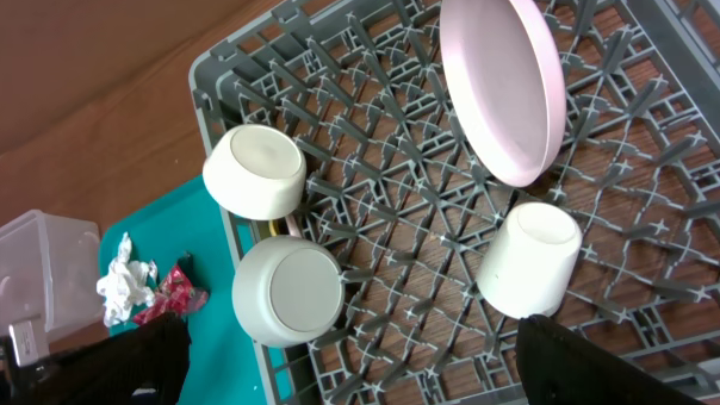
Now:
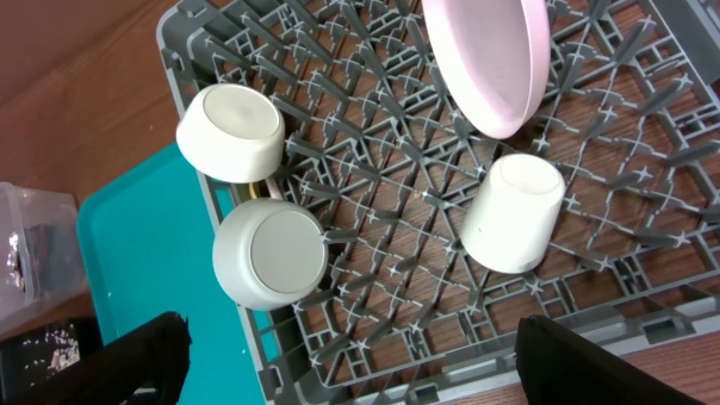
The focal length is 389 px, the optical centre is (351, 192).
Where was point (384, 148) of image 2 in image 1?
[402, 190]
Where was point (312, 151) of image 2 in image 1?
[332, 191]
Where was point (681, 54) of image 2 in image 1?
[693, 108]
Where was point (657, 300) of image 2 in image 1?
[679, 354]
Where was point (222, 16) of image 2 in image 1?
[250, 60]
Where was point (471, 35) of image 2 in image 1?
[488, 86]
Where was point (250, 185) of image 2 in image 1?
[270, 222]
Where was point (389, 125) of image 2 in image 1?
[407, 168]
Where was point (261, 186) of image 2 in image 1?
[280, 223]
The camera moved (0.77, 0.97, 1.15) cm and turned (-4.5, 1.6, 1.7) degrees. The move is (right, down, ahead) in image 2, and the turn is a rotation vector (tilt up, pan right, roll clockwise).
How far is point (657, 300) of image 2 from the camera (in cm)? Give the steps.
Same point in image 1: (679, 354)
Lens distortion: small
With the camera's turn undone = (679, 354) rotated by (4.5, -1.6, -1.7) degrees = (656, 307)
Shift in y = 307 - 300 = 7 px, too small to triangulate
Depth ~ 32.8 cm
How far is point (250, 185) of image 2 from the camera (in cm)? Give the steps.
Same point in image 1: (270, 222)
Lens distortion: small
With the camera's turn undone = (270, 222) rotated by (4.5, -1.6, -1.7) degrees = (259, 194)
Shift in x = 259 - 250 = 9 px, too small to triangulate
Depth ~ 44.7 cm
